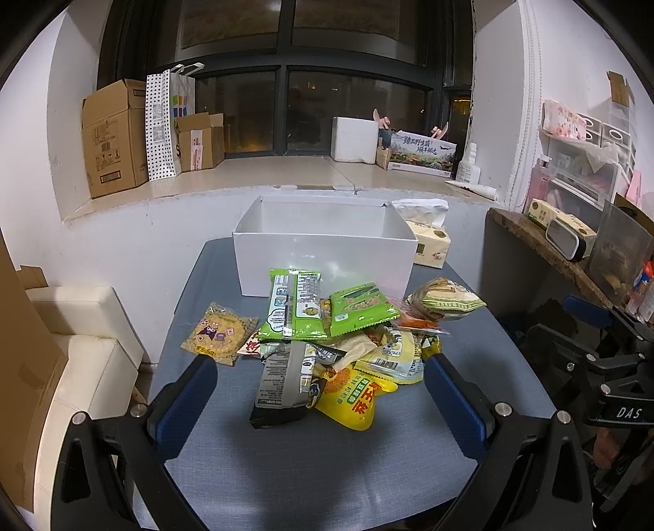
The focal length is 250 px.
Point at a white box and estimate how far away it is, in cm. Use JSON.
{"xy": [357, 240], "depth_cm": 36.2}
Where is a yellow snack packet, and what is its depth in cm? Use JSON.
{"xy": [346, 400], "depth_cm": 25.7}
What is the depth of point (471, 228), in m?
0.70
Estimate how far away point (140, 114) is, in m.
0.52
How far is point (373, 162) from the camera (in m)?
0.89
